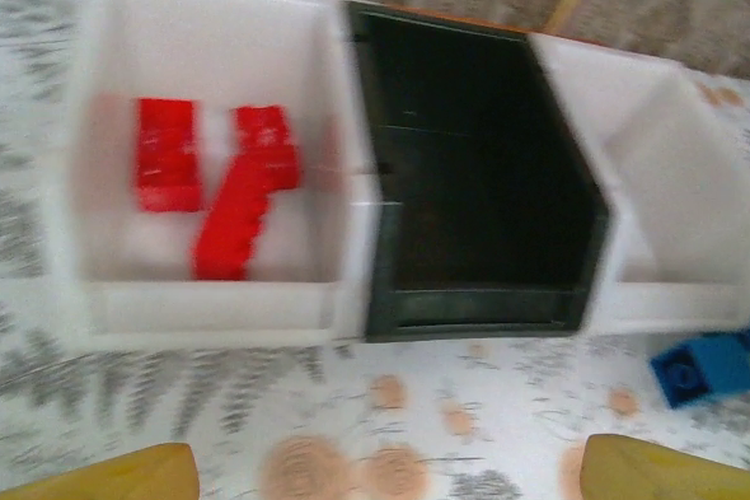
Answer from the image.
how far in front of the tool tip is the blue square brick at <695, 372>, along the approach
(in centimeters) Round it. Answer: 15 centimeters.
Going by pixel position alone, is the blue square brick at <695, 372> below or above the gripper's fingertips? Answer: Above.
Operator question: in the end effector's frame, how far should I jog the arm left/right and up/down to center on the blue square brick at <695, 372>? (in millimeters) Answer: Right by 173 millimeters, down by 92 millimeters.
